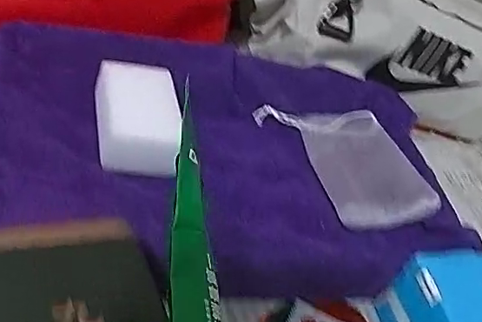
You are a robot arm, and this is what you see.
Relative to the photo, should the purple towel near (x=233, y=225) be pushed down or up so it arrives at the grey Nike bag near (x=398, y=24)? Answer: up
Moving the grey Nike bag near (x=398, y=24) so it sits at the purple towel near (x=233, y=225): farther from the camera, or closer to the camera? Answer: closer
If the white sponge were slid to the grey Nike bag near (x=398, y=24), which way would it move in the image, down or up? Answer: up
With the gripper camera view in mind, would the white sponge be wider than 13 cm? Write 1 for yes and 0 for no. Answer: 0
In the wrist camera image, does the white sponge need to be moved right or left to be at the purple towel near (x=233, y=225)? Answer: right
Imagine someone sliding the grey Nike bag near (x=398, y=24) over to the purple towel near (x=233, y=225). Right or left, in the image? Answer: left
